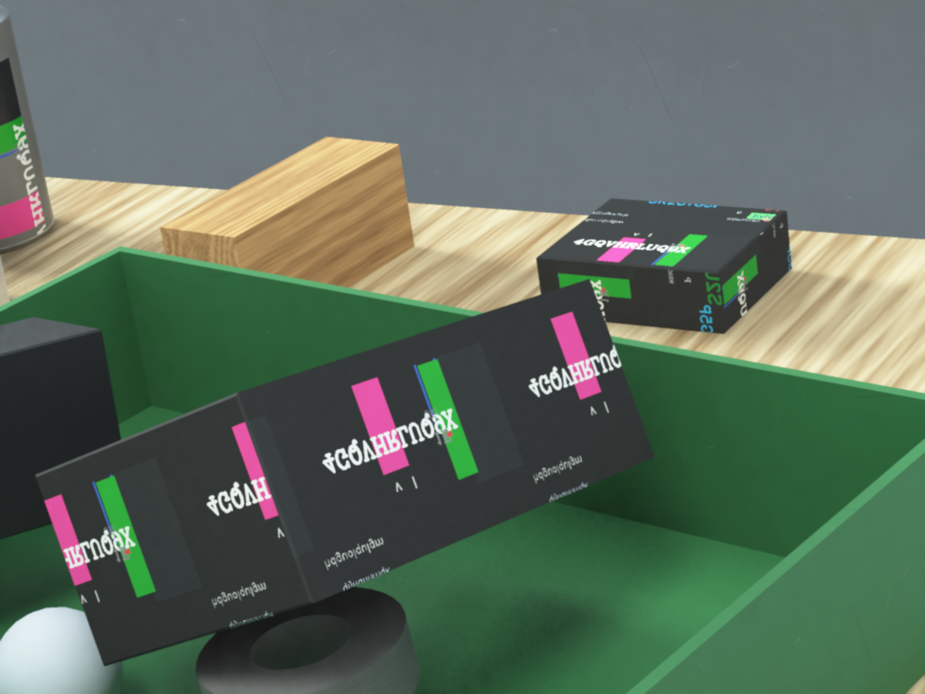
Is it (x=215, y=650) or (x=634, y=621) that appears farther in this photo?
(x=634, y=621)

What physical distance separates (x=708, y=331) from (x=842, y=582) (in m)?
0.33

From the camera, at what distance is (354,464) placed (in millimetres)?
696

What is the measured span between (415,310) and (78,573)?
0.21 m

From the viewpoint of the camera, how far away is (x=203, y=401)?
3.311 feet

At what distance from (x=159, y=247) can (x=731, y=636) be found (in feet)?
2.03

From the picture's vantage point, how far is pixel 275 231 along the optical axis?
108.9 centimetres

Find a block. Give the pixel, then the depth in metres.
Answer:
[306,216], 1.106 metres

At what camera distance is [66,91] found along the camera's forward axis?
5.253 ft

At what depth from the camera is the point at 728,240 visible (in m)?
1.05

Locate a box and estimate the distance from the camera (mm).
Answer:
(341,472), 691 mm

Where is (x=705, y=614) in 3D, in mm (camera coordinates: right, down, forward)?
(82, 90, 809)

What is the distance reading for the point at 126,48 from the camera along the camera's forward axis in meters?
1.56

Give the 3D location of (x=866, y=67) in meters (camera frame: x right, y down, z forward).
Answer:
(0.219, -0.152, 1.301)

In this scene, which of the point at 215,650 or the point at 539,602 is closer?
the point at 215,650

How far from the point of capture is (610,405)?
78.2 cm

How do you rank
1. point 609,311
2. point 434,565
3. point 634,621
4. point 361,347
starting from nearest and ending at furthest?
1. point 634,621
2. point 434,565
3. point 361,347
4. point 609,311

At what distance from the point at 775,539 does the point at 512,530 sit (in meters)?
0.10

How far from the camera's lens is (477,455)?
2.403 feet
